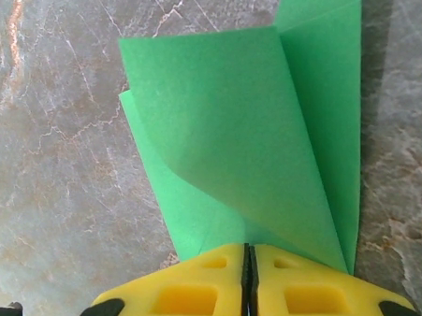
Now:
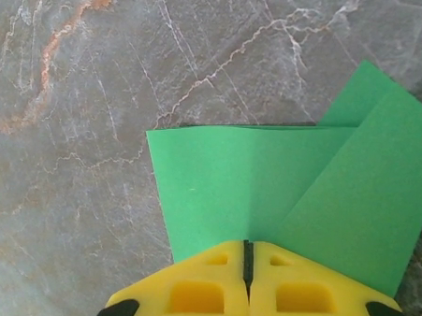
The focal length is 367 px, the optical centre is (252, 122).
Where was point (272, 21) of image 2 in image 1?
out of view
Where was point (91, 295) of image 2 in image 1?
[92, 274]
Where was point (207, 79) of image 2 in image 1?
[174, 10]
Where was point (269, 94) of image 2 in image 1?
[240, 11]
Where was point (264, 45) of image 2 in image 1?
out of view
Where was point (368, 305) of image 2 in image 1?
on the gripper
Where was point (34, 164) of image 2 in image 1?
[18, 147]
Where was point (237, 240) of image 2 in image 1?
moved
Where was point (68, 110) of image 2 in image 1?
[42, 81]
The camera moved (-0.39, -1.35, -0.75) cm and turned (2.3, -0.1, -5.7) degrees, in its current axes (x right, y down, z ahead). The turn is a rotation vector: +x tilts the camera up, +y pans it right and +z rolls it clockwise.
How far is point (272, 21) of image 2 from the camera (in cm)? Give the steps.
Match in image 1: out of view, so can't triangulate
Estimated depth ≈ 7.7 cm
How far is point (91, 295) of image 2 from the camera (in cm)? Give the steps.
Match in image 1: (92, 274)
Lens distortion: small
Corrected for the turn = (92, 274) rotated by (-2.3, 0.1, 5.7) degrees = (75, 274)
Shift in y = 274 − 295 = -21 px
Pixels from centre = 274 − 122 = 152 px
Depth = (focal length × move down − pixels from centre × move ahead) ÷ shift = (367 × (-1.35) − 152 × (-0.75)) ÷ (-21) = (-495.45 − (-114)) ÷ (-21) = -381.45 ÷ (-21) = 18.2 cm
